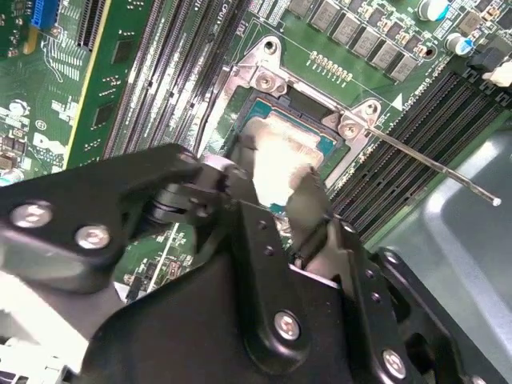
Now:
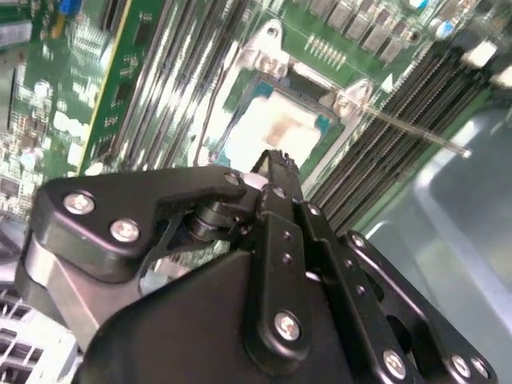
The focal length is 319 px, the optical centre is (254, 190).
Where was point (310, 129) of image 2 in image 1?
[312, 150]
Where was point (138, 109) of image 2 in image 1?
[124, 129]
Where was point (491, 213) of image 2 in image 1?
out of view
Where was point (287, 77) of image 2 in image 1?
[287, 95]
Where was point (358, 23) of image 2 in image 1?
[367, 37]
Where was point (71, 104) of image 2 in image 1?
[51, 123]
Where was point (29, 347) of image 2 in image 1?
[13, 375]
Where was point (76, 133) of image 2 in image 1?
[58, 151]
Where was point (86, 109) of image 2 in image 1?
[67, 128]
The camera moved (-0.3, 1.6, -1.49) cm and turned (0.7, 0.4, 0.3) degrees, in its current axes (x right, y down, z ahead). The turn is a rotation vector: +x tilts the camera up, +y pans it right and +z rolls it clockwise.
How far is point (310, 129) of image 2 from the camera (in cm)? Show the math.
Match in image 1: (312, 150)
Lens distortion: small
Corrected for the turn = (312, 150) rotated by (-0.7, -0.4, -0.3) degrees = (309, 154)
Parallax in y = 154 - 129 = 25 px
Pixels from centre = 154 - 190 = -36 px
Depth = (focal length * move down - pixels from centre * move ahead) / parallax = (319 * 1.6 - (-36) * (-1.49)) / 25 = (510.4 - 53.64) / 25 = 456.76 / 25 = 18.3 cm
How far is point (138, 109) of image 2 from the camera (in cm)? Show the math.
Match in image 1: (124, 129)
Lens distortion: small
Corrected for the turn = (124, 129) rotated by (-0.7, -0.4, -0.3) degrees = (121, 134)
Parallax in y = 134 - 109 = 25 px
Pixels from centre = 134 - 190 = -56 px
Depth = (focal length * move down - pixels from centre * move ahead) / parallax = (319 * 1.6 - (-56) * (-1.49)) / 25 = (510.4 - 83.44) / 25 = 426.96 / 25 = 17.1 cm
